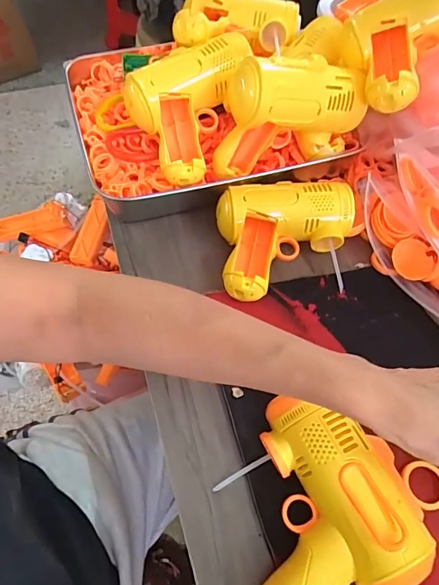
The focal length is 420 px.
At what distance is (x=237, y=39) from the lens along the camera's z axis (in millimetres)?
430

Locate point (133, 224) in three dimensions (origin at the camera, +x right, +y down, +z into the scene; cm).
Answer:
(-9.3, -7.3, 45.0)

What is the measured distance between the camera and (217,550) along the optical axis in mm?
308

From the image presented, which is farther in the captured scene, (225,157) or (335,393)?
(225,157)

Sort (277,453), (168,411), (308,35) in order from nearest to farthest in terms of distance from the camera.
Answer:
(277,453), (168,411), (308,35)

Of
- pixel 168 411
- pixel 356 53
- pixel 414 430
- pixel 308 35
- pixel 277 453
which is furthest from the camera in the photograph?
pixel 308 35

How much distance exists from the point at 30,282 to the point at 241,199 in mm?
222

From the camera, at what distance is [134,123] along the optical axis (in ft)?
1.44

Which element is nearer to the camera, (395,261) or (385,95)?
(385,95)

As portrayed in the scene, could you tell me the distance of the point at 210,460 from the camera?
32.9 centimetres

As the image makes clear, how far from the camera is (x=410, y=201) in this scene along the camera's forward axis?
0.42m

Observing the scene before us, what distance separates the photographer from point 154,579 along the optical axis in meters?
0.46

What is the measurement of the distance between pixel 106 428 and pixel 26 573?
24.7 cm

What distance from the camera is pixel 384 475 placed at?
28.2 cm

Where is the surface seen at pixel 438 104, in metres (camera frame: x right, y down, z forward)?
(0.205, -0.177, 0.400)

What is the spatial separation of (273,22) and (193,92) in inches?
5.52

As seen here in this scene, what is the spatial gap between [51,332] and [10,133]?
4.971 ft

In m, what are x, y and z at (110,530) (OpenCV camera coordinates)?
(-0.105, 0.230, 0.401)

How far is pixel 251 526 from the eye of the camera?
1.029ft

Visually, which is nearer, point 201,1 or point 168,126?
point 168,126

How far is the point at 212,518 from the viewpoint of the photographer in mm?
316

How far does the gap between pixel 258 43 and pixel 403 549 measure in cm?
48.6

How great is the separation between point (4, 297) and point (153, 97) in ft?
0.85
